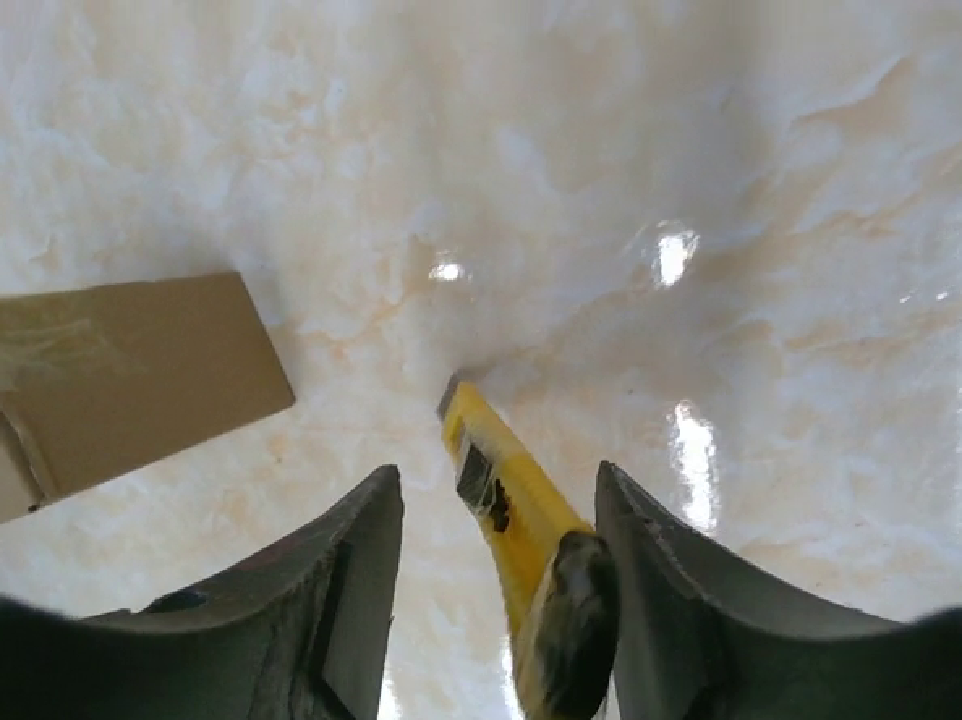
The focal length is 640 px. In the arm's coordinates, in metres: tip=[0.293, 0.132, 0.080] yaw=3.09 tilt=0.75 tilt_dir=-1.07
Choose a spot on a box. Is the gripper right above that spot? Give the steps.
Box: at (127, 372)
Going straight down, the gripper lands at: (502, 479)
Offset right in the image ≈ -0.141 m
Offset up in the image ≈ 0.009 m
Image right, in the arm's axes = (cos(yaw), sin(yaw)) = (cos(3.09), sin(3.09)) = (-0.999, 0.052)
Image up, in the arm's axes = (-sin(yaw), cos(yaw)) = (-0.052, -0.999)
Move = offset right * image right + offset up * image up = -0.141 * (-0.999, 0.052) + 0.009 * (-0.052, -0.999) = (0.140, -0.016) m
New position = tip + move = (0.293, 0.132) + (0.140, -0.016) = (0.433, 0.116) m
Distance to move = sqrt(0.140^2 + (-0.016)^2) = 0.141 m
Lined up (within 0.02 m)? 0.141 >= 0.02, so no
